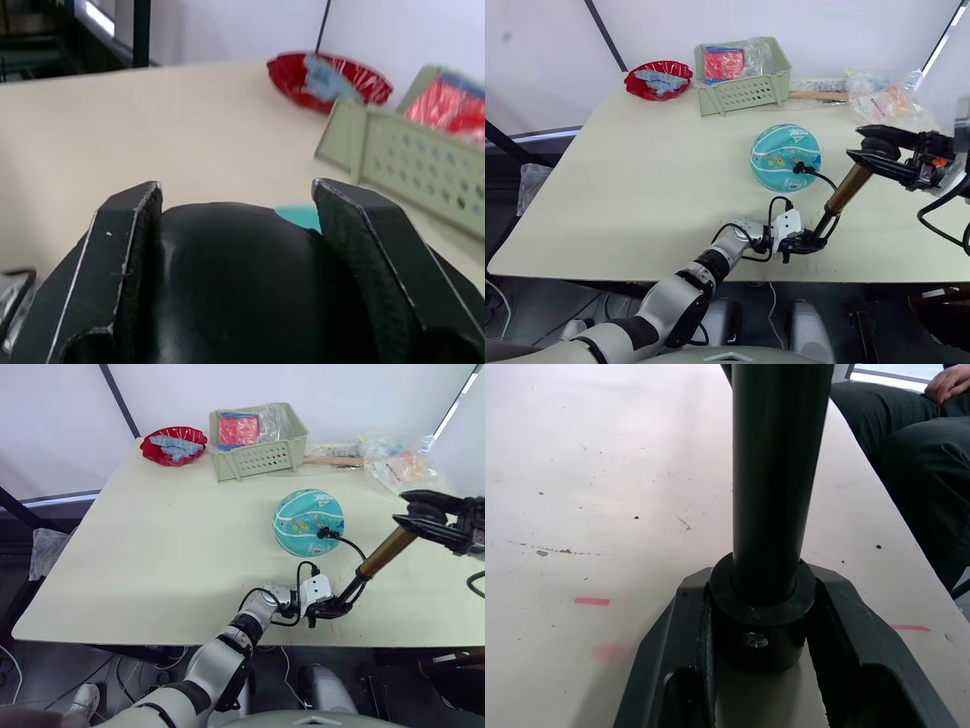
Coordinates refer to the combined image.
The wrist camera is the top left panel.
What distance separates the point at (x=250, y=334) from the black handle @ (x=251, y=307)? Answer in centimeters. 0.4
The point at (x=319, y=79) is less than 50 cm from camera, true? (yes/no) No
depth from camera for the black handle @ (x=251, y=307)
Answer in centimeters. 6.9
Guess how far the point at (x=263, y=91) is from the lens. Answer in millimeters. 844
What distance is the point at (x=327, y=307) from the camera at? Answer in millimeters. 72
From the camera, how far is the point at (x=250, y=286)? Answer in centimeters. 7.1
